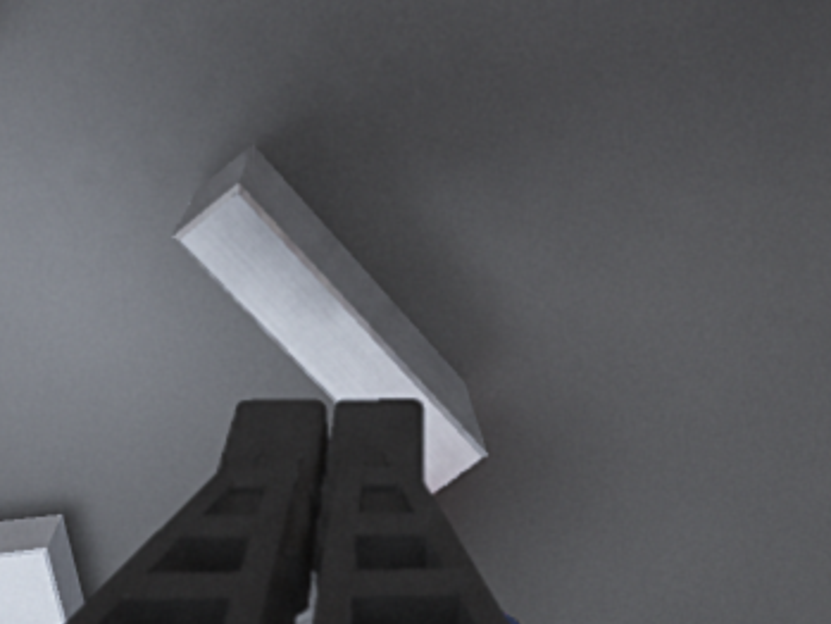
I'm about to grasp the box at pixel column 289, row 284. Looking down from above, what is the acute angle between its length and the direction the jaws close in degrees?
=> 52
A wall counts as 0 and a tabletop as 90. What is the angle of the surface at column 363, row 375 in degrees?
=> 90
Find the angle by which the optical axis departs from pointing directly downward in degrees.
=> 24
